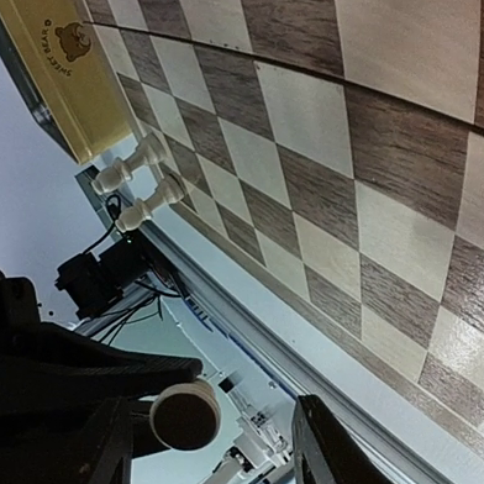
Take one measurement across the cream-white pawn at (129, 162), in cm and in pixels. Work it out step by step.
Physical span ≈ 4.2 cm
Edges: (93, 185), (160, 144)
Apparent span = √((160 − 93)² + (185 − 144)²) = 79 px
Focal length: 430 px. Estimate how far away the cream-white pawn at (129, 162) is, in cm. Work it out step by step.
Distance = focal length × physical span / apparent span = 430 × 4.2 / 79 = 22.9 cm
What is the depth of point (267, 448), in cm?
99.2
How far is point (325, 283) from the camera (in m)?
0.160
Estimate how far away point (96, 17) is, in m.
0.189
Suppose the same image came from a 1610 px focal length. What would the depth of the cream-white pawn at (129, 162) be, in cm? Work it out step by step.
Distance = focal length × physical span / apparent span = 1610 × 4.2 / 79 = 85.6 cm
